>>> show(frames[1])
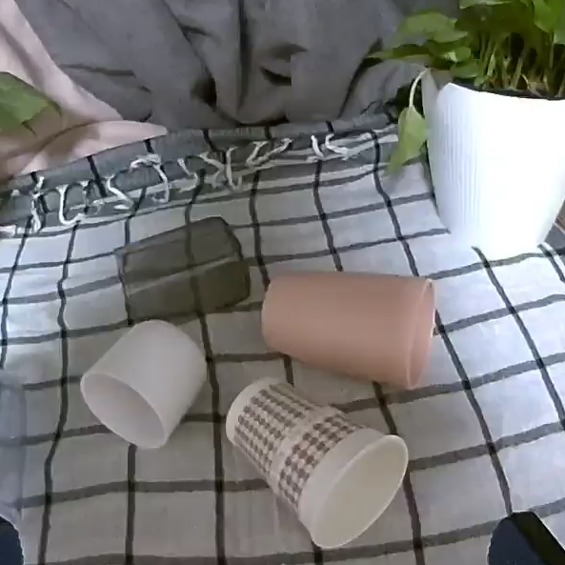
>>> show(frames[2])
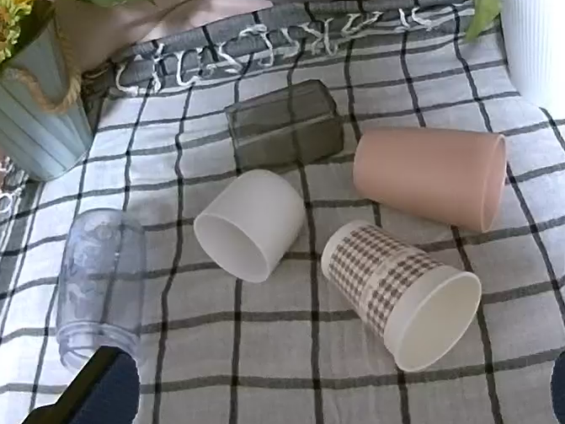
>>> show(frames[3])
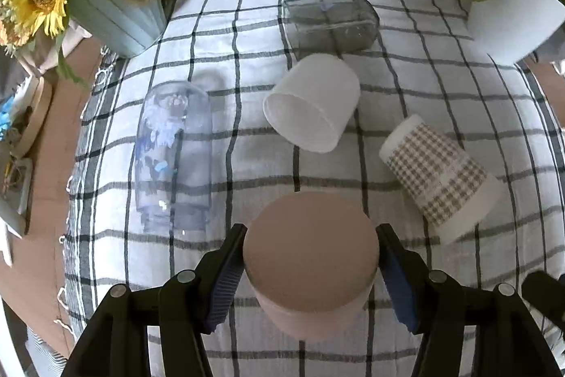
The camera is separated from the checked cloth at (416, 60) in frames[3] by 10.4 inches.
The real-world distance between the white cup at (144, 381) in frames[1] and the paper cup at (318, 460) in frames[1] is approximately 4.7 inches.
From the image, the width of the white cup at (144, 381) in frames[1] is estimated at 2.5 inches.
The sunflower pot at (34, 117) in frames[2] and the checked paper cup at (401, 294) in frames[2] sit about 15.9 inches from each other.
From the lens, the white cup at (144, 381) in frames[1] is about 13.8 inches away.
